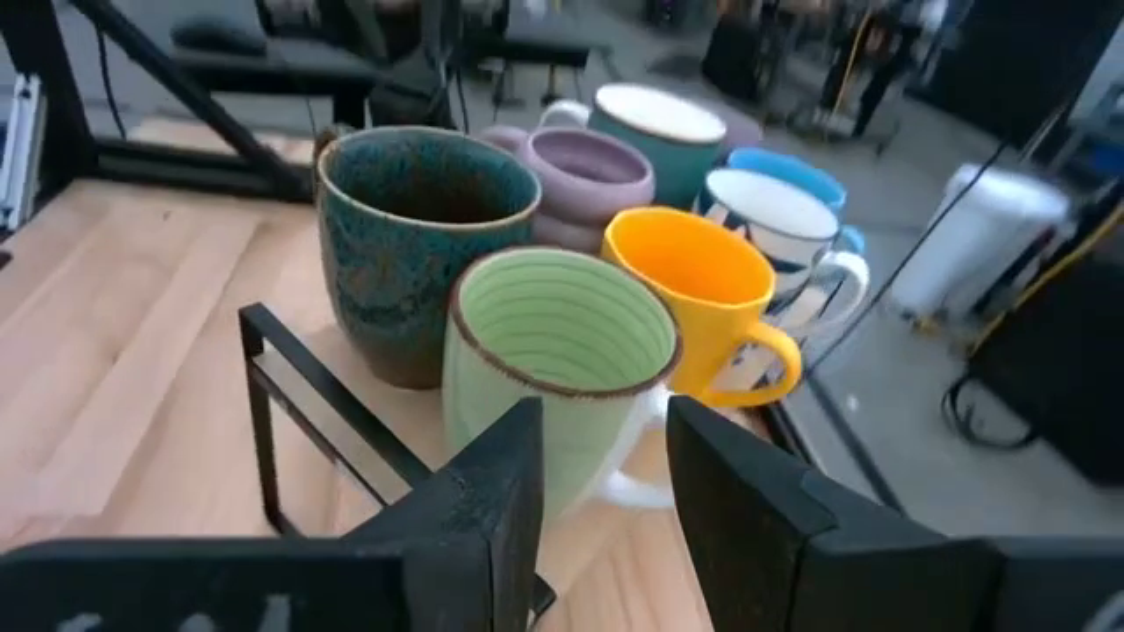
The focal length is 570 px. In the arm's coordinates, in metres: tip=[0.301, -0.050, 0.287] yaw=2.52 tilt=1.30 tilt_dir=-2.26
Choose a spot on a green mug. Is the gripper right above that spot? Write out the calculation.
Green mug: pixel (562, 343)
Going straight down, the gripper lands: below the picture
Gap right in the picture ≈ 0.008 m
Gap up in the picture ≈ 0.111 m
Picture right, in the arm's axes = (cos(yaw), sin(yaw)) = (cos(2.52), sin(2.52)) = (-0.813, 0.582)
Picture up, in the arm's axes = (-sin(yaw), cos(yaw)) = (-0.582, -0.813)
Move = gap right × picture right + gap up × picture up = 0.008 × (-0.813, 0.582) + 0.111 × (-0.582, -0.813) = (-0.071, -0.086) m
Goal = tip + move = (0.301, -0.050) + (-0.071, -0.086) = (0.230, -0.136) m
Length of the move = √((-0.071)² + (-0.086)²) = 0.112 m
Lined up (within 0.02 m)? 0.112 ≥ 0.02, so no
